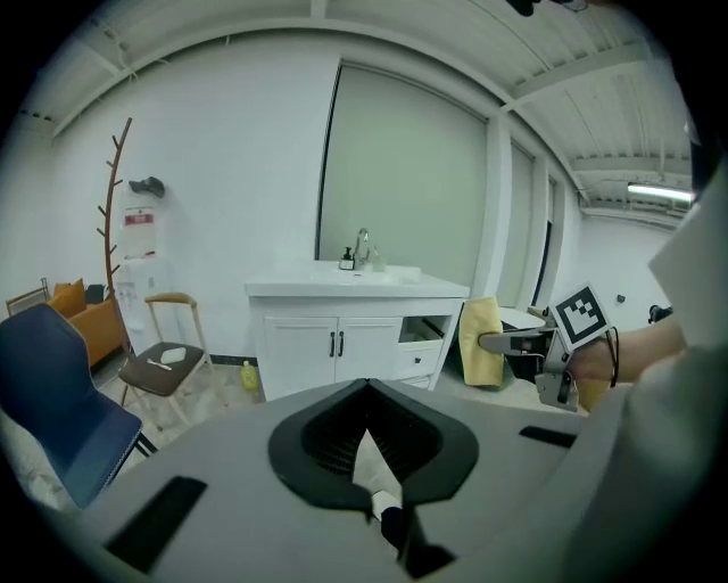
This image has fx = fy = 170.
What's the z-distance of the cloth from the camera? 252 millimetres
What is the depth value of the cabinet? 729 millimetres
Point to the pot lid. Not in this picture
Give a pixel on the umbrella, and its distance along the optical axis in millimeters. Can't see any umbrella
